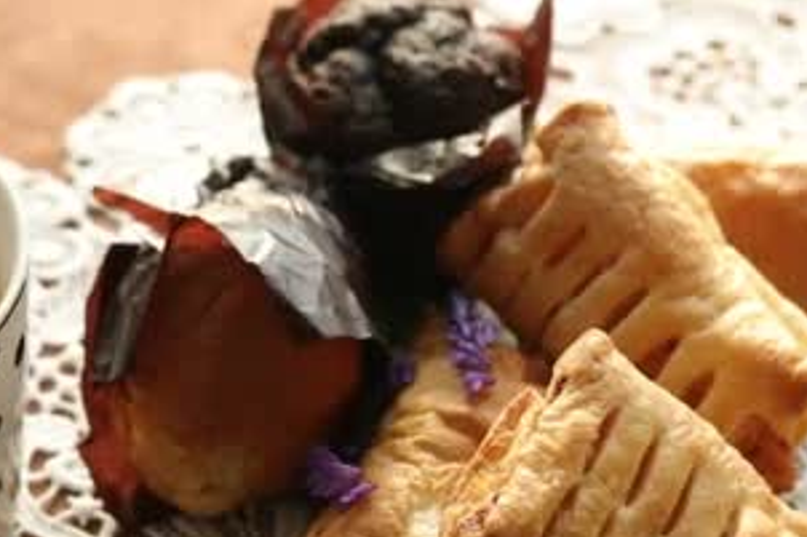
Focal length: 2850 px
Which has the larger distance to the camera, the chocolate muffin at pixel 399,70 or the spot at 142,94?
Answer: The spot at 142,94
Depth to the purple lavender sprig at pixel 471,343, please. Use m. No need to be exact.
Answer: About 0.59 metres
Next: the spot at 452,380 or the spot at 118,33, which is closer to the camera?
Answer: The spot at 452,380
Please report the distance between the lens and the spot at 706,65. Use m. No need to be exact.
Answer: About 0.71 metres
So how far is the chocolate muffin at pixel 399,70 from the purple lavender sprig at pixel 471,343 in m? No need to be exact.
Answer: About 0.06 metres
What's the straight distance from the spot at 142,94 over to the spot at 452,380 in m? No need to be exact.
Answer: About 0.16 metres
